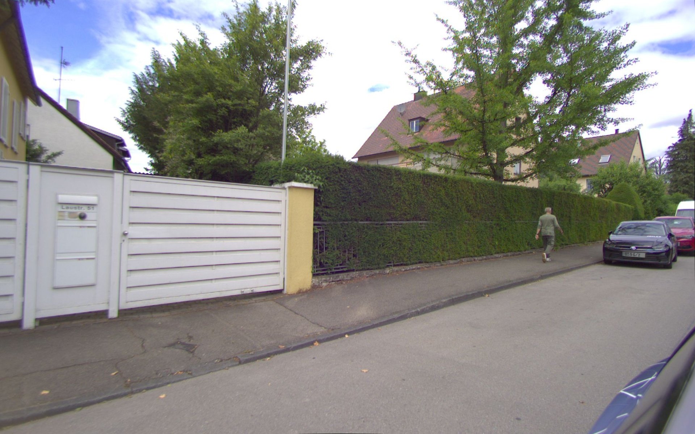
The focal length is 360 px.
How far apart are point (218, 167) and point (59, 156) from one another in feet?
71.7

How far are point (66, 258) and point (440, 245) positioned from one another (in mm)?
7949

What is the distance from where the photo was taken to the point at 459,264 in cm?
954

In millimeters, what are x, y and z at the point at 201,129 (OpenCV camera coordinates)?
(-3886, -2199, 9880)

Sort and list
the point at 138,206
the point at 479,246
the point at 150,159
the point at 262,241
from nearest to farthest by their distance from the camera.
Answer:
the point at 138,206
the point at 262,241
the point at 479,246
the point at 150,159

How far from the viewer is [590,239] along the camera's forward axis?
17.9 meters

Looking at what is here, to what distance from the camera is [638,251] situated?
36.4 ft

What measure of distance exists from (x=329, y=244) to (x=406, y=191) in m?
2.51

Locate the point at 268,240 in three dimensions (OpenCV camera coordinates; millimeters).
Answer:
(-1325, 472, 6440)

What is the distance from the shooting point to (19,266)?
4243 mm

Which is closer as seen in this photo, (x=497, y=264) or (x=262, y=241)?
(x=262, y=241)

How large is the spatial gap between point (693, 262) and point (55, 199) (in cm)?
1713

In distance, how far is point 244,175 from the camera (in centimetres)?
953

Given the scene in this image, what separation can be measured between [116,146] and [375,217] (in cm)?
3028

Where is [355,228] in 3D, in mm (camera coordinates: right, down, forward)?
(265, 311, 7660)

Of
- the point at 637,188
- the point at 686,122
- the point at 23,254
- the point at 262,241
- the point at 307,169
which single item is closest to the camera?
the point at 23,254

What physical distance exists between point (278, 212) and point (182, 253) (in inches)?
70.4

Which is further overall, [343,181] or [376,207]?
[376,207]

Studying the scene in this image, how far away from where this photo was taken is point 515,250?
12.4 metres

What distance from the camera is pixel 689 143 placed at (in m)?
43.5

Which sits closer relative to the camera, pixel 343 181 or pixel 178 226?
pixel 178 226

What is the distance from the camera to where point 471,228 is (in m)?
10.6

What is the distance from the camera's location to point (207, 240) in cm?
571
